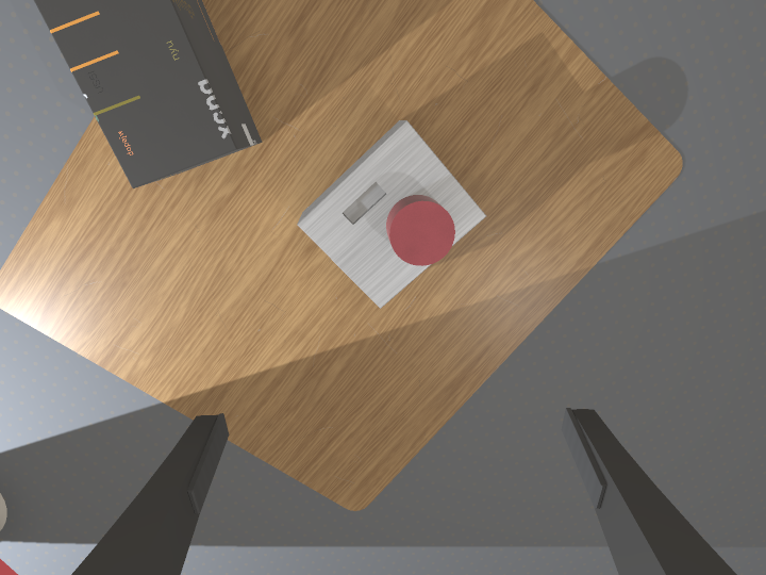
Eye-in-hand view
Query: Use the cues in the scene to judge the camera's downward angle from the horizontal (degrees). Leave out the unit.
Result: 71
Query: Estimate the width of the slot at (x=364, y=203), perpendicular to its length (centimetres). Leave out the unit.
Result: 1.1
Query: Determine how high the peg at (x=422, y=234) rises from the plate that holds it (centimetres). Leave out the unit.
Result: 2.7
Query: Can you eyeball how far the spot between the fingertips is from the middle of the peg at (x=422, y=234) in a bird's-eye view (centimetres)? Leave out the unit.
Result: 3.7
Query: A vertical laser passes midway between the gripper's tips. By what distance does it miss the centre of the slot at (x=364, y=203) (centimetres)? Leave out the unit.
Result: 1.4
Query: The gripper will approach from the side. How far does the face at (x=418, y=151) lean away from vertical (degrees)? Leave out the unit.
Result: 90
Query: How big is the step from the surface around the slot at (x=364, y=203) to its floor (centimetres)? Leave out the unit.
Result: 0.6
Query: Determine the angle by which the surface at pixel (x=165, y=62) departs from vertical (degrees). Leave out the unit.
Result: 90
